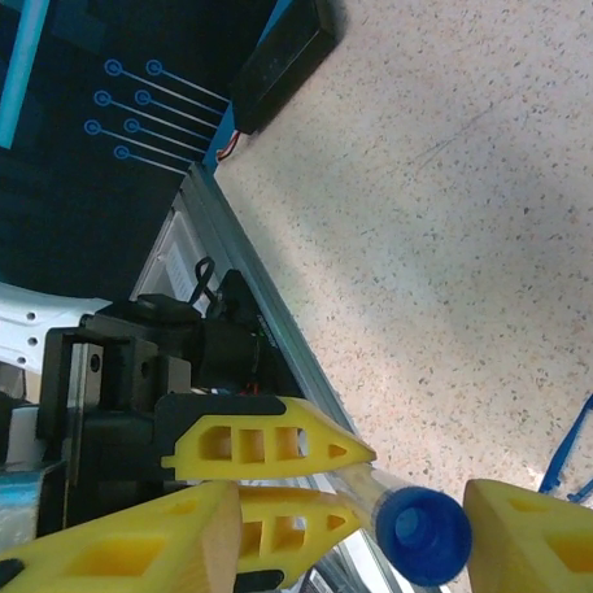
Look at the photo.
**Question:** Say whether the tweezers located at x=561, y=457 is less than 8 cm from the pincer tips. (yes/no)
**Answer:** No.

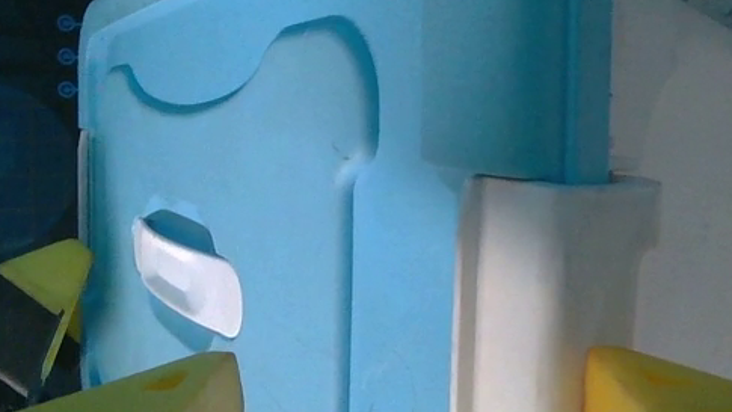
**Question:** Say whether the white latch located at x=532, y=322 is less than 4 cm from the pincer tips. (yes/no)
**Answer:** Yes.

